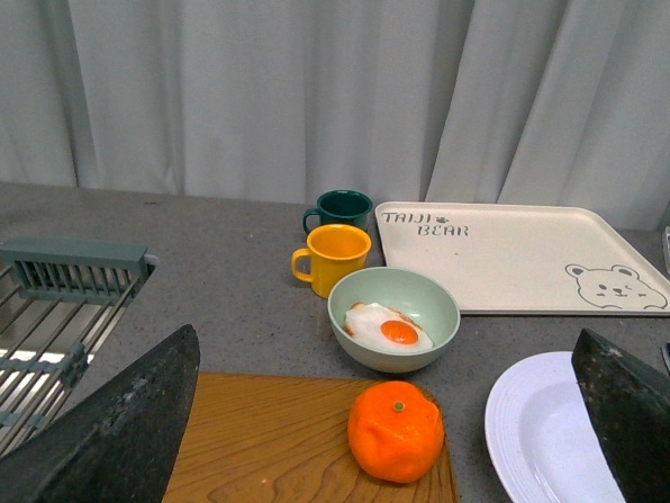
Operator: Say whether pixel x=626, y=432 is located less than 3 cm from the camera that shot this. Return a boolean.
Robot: false
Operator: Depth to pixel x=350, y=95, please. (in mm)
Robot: 662 mm
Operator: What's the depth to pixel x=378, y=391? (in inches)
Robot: 13.8 in
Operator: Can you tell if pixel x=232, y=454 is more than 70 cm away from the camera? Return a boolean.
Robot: false
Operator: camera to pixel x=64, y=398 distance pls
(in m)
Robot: 0.457 m
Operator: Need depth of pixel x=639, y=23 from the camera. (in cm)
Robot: 59.3 cm
